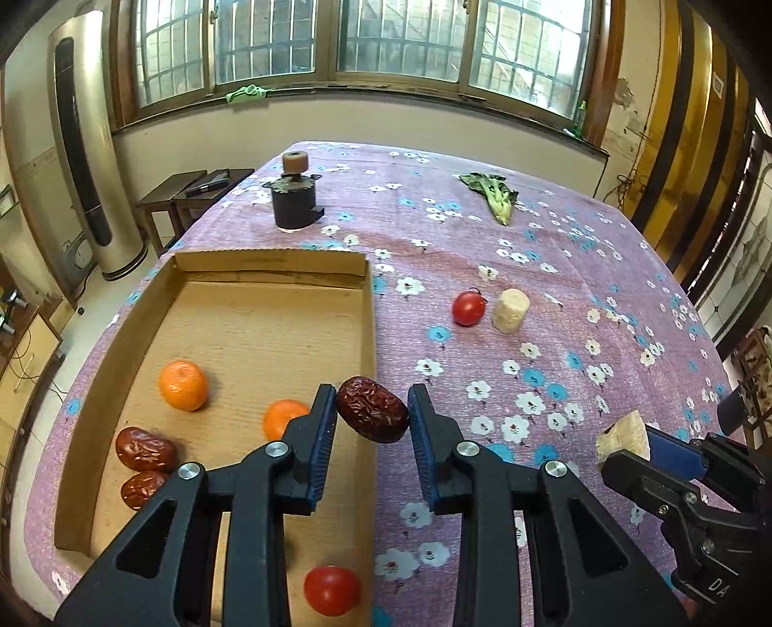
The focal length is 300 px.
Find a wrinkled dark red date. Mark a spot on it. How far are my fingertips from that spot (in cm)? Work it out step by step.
Where the fingertips would meet: at (371, 393), depth ≈ 13.1 cm
Wrinkled dark red date: at (373, 409), depth ≈ 10.8 cm
Ahead = object depth − fingertip depth = 10.8 − 13.1 = -2.3 cm
Right of the fingertips ≈ 0.1 cm
Down from the fingertips ≈ 0.0 cm
Total distance = √(ahead² + right² + down²) = √((-2.3)² + 0.1² + 0.0²) = 2.3 cm
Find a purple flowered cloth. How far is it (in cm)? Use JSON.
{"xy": [579, 270], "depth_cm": 35.2}
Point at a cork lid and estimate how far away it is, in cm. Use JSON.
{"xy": [295, 163], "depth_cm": 31.8}
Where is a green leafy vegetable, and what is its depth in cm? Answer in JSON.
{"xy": [493, 195], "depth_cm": 44.8}
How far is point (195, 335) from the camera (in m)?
0.228
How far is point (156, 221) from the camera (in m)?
1.309
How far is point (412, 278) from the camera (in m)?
0.301
